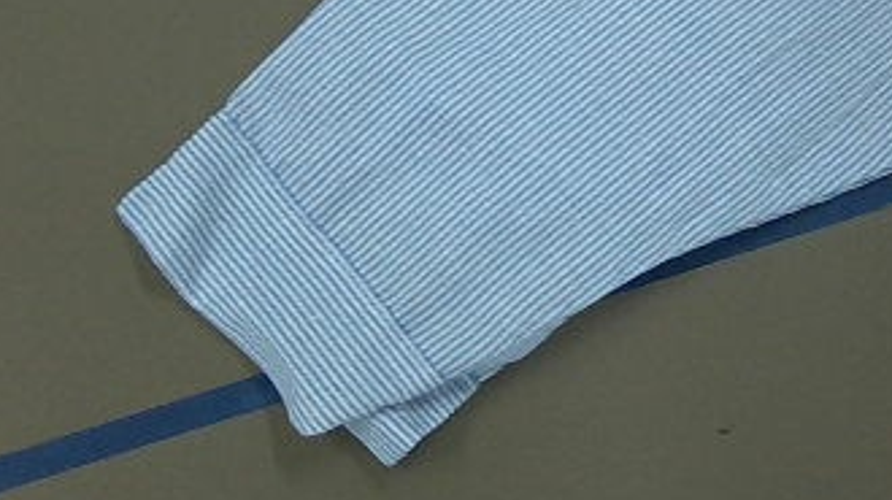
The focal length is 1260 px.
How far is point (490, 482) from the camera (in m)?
0.385
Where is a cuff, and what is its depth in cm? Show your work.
Location: (212, 217)
Opposite edges: (168, 161), (374, 411)
Span in the image = sqrt((374 - 168)^2 + (411 - 161)^2) = 324 px
Actual span ≈ 9.7 cm
Distance = focal length * actual span / span in the image = 1260 * 9.7 / 324 = 37.7 cm
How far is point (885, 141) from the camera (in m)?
0.407
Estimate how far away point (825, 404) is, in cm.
39.9
